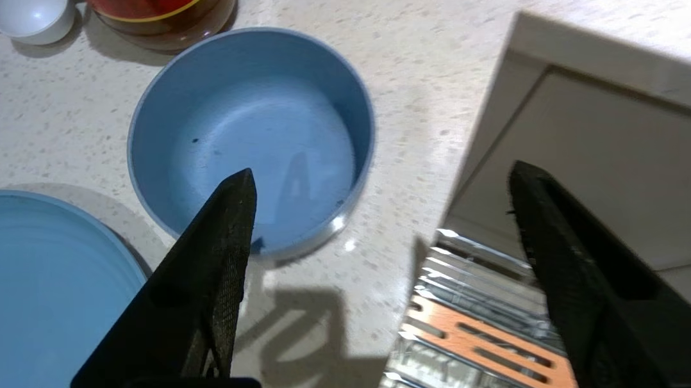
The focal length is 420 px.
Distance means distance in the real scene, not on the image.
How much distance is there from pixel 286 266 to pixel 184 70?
0.401ft

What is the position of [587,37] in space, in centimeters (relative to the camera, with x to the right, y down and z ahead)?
(15.6, -10.1, 26.6)

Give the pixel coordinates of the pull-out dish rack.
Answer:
(491, 359)

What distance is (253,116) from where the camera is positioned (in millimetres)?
260

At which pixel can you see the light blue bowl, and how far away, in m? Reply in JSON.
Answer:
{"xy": [249, 138], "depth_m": 0.257}

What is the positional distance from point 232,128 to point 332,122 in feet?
0.206

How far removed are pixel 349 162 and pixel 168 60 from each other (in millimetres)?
151

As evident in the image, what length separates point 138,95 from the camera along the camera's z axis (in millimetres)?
280

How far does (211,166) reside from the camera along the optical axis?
253 mm

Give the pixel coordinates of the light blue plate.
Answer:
[25,305]

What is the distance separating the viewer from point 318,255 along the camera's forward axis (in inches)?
9.26

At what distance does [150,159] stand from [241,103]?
6.5 cm

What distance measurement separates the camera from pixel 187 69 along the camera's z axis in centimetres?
23.1

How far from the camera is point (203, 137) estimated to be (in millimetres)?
255

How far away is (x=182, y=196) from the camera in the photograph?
0.235 metres

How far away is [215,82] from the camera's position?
246 mm

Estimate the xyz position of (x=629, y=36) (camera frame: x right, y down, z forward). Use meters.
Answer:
(0.179, -0.100, 0.259)
